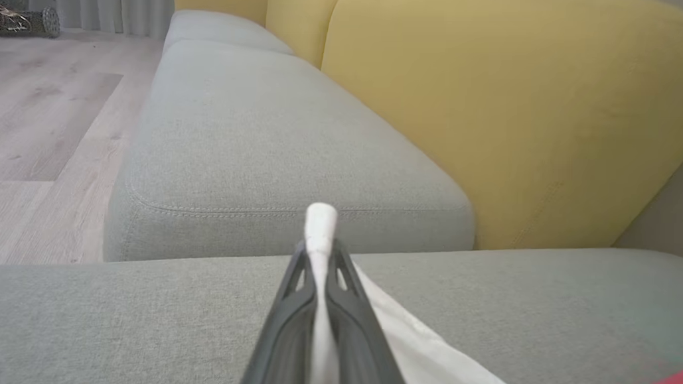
- Tell me the distance from the camera to point 16,31.
- 2065 mm
- From the camera's viewpoint, is point 93,165 closer in than point 72,235?
- No
- What's the camera's distance to point 8,113?
- 1130 mm
